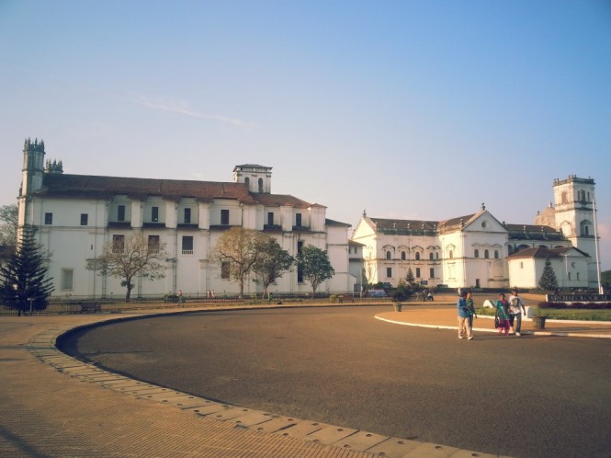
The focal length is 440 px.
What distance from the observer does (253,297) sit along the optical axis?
4944cm

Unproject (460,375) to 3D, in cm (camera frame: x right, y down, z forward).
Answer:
(323, 304, 923)

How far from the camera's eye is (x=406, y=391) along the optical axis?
26.0 feet

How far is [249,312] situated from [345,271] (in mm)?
31734

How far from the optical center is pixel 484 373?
9.40 meters

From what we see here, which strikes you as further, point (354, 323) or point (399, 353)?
point (354, 323)

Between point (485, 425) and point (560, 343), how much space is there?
968cm

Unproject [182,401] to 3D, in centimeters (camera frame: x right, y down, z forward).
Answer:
(-191, 268, 691)

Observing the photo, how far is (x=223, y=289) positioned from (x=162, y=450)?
168ft

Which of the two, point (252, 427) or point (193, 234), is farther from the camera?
point (193, 234)

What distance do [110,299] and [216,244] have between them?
1271 centimetres

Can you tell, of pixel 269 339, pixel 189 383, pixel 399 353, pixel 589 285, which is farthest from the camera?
pixel 589 285

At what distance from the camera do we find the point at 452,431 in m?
5.76

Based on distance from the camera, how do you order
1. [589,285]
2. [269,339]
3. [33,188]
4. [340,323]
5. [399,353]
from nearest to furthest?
[399,353]
[269,339]
[340,323]
[33,188]
[589,285]

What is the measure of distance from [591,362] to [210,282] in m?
48.3

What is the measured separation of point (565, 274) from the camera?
72.5m

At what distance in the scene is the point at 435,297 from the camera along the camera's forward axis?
181ft

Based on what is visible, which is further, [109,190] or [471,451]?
[109,190]

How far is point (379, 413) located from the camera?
659 centimetres

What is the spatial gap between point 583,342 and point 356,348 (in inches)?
287

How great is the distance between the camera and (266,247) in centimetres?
4800

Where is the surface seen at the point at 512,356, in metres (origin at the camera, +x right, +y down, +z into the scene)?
(5.38, 3.31, 11.58)

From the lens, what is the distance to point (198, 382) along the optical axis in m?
8.63
